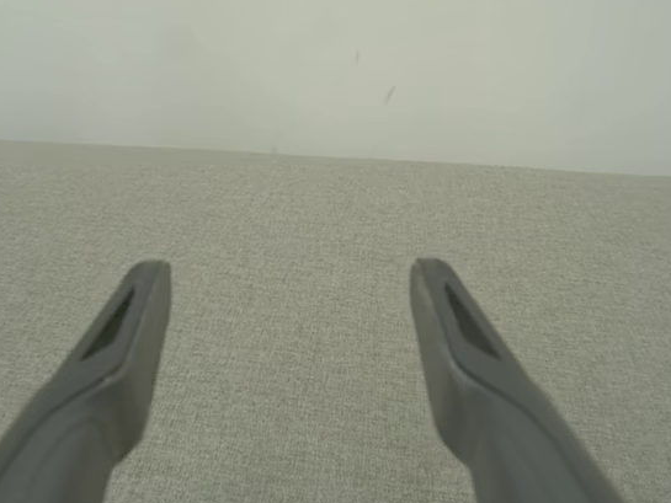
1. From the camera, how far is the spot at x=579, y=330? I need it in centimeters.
27.9 cm
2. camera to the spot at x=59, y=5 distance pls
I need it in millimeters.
571 mm
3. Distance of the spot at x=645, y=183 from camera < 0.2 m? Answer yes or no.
No
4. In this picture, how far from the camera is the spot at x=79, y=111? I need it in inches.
25.0 in
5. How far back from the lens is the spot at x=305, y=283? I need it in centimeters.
30.1 cm
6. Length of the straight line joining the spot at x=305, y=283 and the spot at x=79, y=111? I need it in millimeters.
457 mm
